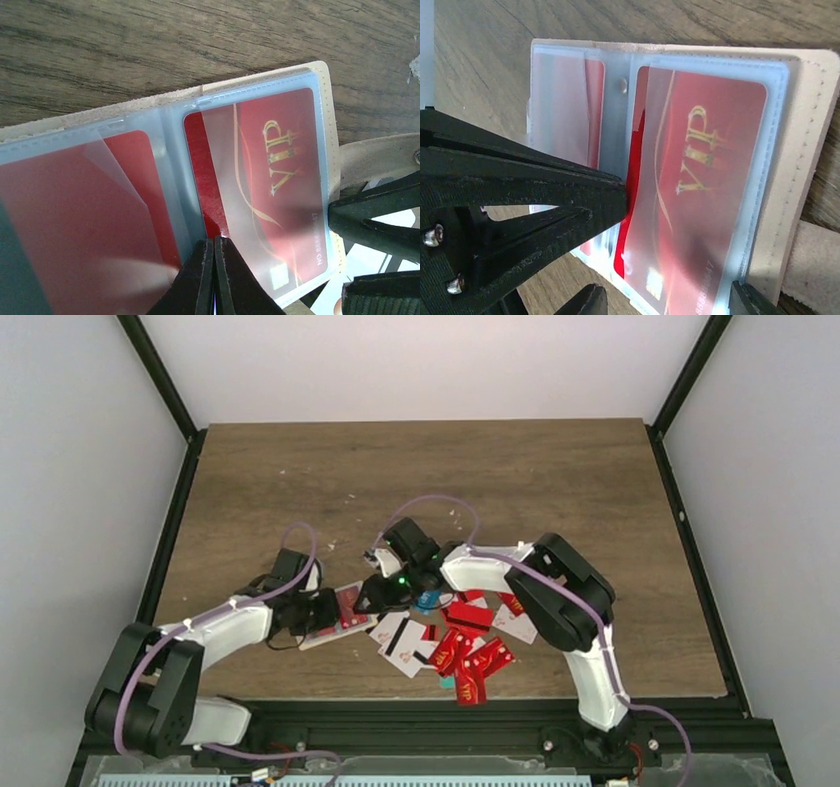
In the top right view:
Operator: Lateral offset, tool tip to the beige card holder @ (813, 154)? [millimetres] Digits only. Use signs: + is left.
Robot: -34
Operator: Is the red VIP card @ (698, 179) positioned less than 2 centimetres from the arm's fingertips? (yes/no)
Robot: No.
